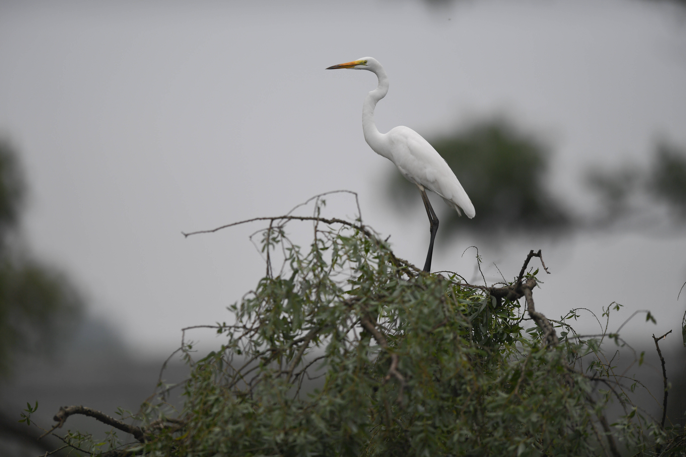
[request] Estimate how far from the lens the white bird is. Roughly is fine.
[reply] 2.5 m.
